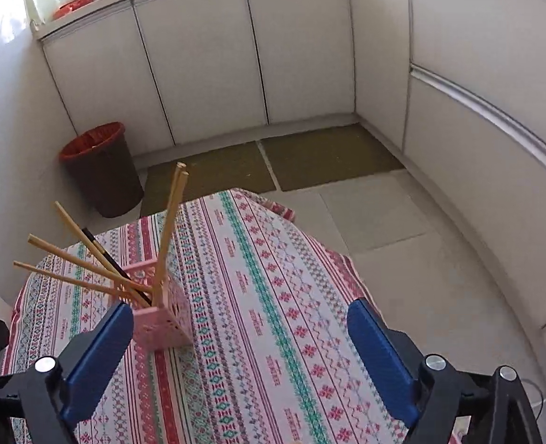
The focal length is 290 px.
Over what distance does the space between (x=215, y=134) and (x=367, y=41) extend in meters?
0.73

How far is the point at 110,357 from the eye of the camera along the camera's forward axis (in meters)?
0.08

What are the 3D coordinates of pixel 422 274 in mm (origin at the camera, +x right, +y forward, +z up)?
(395, 683, -133)

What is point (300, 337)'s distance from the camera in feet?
1.12

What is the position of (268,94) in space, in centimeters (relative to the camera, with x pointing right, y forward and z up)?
(-1.0, 109.3, 51.1)

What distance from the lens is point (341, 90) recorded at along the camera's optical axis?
113.3 cm

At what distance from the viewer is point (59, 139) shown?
0.84 meters

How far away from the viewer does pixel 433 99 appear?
2.234 feet

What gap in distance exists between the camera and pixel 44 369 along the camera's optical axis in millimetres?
55

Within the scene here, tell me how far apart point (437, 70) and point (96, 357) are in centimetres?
87.0

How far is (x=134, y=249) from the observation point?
471 millimetres

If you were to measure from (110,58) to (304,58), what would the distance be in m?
0.75

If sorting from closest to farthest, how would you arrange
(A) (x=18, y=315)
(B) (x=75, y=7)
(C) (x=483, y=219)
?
(A) (x=18, y=315) < (C) (x=483, y=219) < (B) (x=75, y=7)

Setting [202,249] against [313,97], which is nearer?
[202,249]

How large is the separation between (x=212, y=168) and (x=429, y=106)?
2.718ft

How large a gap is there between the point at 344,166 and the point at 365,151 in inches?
5.74

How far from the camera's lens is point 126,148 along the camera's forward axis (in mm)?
915

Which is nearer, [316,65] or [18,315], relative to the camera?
[18,315]

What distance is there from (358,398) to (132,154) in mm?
1204

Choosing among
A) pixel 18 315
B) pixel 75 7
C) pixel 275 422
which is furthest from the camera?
pixel 75 7

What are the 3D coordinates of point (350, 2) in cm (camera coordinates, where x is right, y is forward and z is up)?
(33.0, 87.0, 85.3)

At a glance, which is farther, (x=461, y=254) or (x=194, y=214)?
(x=461, y=254)

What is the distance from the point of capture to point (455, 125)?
2.060ft
